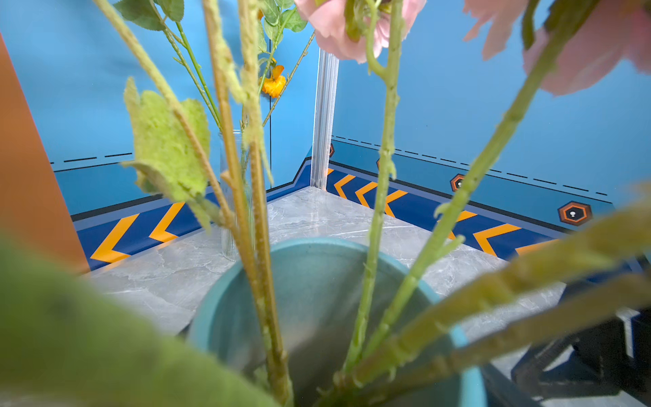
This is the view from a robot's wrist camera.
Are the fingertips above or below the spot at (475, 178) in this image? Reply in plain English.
In the image, the fingertips are below the spot at (475, 178).
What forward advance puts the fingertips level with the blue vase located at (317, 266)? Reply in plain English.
For the fingertips to be even with the blue vase located at (317, 266), the arm must advance 1 centimeter.
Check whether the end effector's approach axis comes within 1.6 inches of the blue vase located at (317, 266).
yes
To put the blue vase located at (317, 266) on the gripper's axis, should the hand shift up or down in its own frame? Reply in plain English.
To aim directly at the blue vase located at (317, 266), the end effector must shift, in its own frame, up.
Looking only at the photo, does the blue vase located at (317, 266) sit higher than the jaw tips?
Yes.
